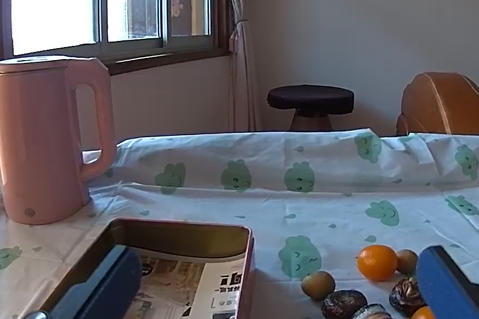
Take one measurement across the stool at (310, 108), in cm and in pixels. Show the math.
Real span ≈ 54.7 cm
Opposite edges: (271, 108), (354, 108)
Apparent span = 354 − 271 = 83 px
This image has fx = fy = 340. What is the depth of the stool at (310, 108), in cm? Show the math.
Depth = focal length × real span ÷ apparent span = 340 × 54.7 ÷ 83 = 224.1 cm
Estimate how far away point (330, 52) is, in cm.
250.8
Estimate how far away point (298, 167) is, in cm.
49.0
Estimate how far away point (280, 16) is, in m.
2.511
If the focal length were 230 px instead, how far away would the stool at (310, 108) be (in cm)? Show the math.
Depth = focal length × real span ÷ apparent span = 230 × 54.7 ÷ 83 = 151.6 cm
